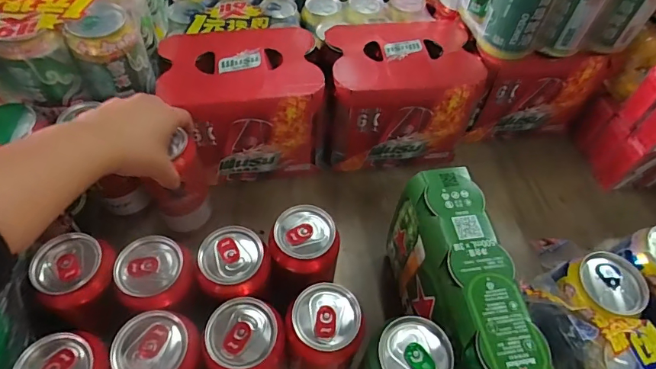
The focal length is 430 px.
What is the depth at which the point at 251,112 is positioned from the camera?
473mm

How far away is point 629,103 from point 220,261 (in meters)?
0.554

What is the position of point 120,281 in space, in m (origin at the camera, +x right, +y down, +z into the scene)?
(-0.168, 0.079, 0.347)

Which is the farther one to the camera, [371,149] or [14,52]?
[371,149]

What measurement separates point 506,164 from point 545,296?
31.0 cm

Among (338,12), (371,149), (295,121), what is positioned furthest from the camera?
(338,12)

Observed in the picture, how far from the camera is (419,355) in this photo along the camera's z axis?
1.013ft

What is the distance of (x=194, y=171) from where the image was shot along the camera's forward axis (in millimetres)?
463

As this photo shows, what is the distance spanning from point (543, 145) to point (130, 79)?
0.558 meters

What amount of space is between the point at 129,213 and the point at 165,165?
17.7 cm

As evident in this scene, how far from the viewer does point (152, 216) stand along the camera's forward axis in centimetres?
55.0

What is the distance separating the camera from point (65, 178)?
28.7 centimetres

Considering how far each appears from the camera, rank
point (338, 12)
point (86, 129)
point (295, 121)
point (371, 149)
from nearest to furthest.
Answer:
point (86, 129), point (295, 121), point (371, 149), point (338, 12)

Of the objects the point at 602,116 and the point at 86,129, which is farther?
the point at 602,116

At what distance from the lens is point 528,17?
469mm

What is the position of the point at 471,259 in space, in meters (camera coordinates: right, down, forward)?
(0.118, 0.062, 0.352)

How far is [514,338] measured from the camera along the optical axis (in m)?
0.316

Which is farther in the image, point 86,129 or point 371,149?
point 371,149

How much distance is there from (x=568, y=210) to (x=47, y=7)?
2.160 feet

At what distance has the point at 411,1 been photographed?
0.667 metres

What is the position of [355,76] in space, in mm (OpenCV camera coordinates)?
(32, -124, 491)

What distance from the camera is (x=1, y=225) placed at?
0.245 m

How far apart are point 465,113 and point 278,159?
0.795ft
